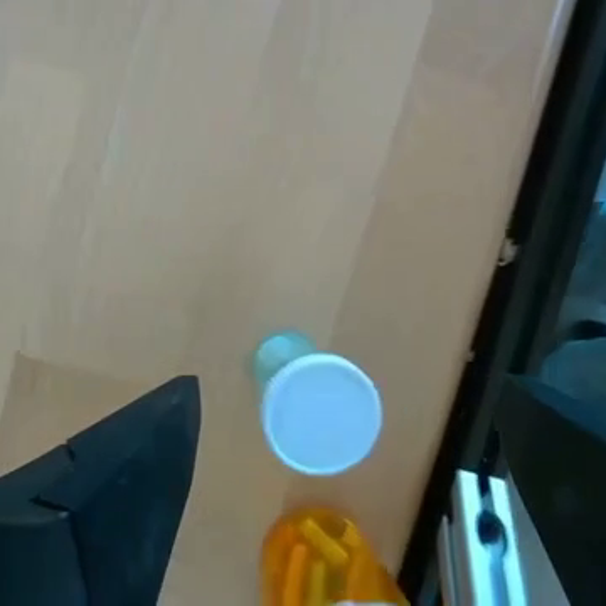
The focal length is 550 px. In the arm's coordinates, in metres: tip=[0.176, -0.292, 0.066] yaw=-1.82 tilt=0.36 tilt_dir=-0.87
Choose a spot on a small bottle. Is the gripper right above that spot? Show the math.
Small bottle: pixel (325, 571)
Spot straight below the gripper: (331, 392)
Offset right in the picture ≈ 0.012 m
Offset up in the picture ≈ -0.069 m
Picture right, in the arm's axes = (cos(yaw), sin(yaw)) = (cos(-1.82), sin(-1.82)) = (-0.247, -0.969)
Picture up, in the arm's axes = (-sin(yaw), cos(yaw)) = (0.969, -0.247)
Move = offset right · picture right + offset up · picture up = 0.012 · (-0.247, -0.969) + (-0.069) · (0.969, -0.247) = (-0.070, 0.005) m
Goal = tip + move = (0.176, -0.292) + (-0.070, 0.005) = (0.106, -0.287) m
Length of the move = √((-0.070)² + 0.005²) = 0.070 m
Lined up (within 0.02 m)? 0.070 ≥ 0.02, so no
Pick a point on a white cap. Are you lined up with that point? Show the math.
White cap: pixel (320, 409)
Spot straight below the gripper: (331, 392)
Offset right in the picture ≈ -0.002 m
Offset up in the picture ≈ -0.004 m
Picture right, in the arm's axes = (cos(yaw), sin(yaw)) = (cos(-1.82), sin(-1.82)) = (-0.247, -0.969)
Picture up, in the arm's axes = (-sin(yaw), cos(yaw)) = (0.969, -0.247)
Move = offset right · picture right + offset up · picture up = -0.002 · (-0.247, -0.969) + (-0.004) · (0.969, -0.247) = (-0.003, 0.003) m
Goal = tip + move = (0.176, -0.292) + (-0.003, 0.003) = (0.173, -0.289) m
Length of the move = √((-0.003)² + 0.003²) = 0.004 m
Lined up (within 0.02 m)? 0.004 < 0.02, so yes
